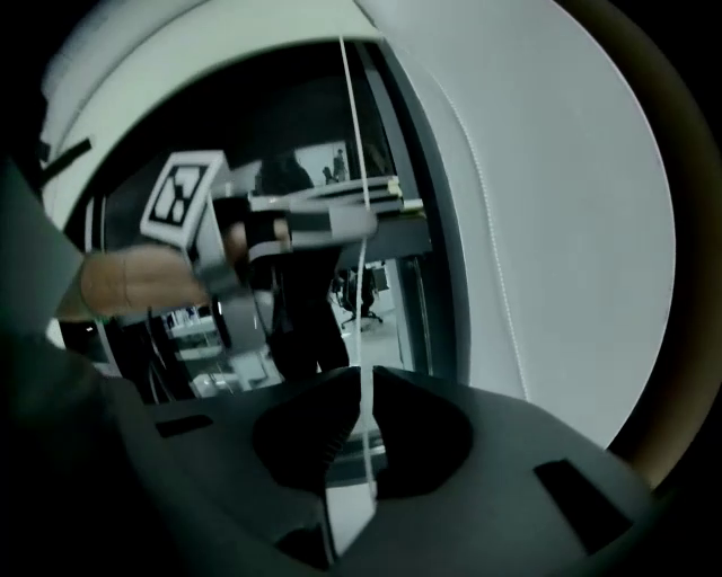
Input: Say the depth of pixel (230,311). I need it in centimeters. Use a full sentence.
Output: The estimated depth of pixel (230,311) from the camera is 11 cm.
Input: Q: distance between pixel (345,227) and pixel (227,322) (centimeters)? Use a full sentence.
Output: Pixel (345,227) and pixel (227,322) sit about 12 cm from each other.
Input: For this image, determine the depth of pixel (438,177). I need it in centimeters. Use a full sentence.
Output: Pixel (438,177) sits 22 cm from the camera.
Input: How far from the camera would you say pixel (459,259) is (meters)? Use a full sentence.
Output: The distance between the lens and pixel (459,259) is 0.24 m.
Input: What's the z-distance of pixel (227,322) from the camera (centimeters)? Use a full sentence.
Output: Pixel (227,322) appears at a camera distance of 11 cm.
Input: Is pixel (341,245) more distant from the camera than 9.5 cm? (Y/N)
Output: Y
